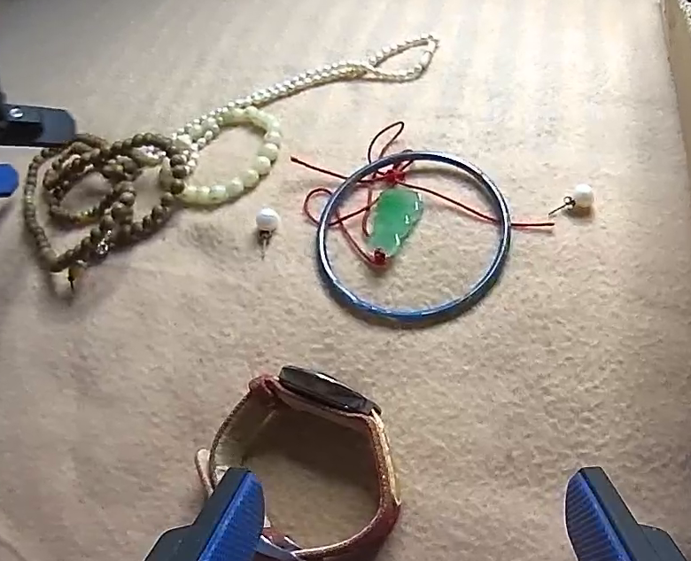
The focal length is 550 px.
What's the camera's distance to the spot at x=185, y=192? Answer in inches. Depth: 9.0 in.
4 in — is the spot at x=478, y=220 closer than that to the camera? no
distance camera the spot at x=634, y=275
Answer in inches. The spot at x=634, y=275 sits about 6.5 in away.
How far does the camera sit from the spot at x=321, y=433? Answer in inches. Estimated at 6.5 in.
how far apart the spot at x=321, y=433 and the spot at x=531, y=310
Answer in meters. About 0.078 m, straight-line.
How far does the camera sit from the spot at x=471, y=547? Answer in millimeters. Estimated at 138 mm.
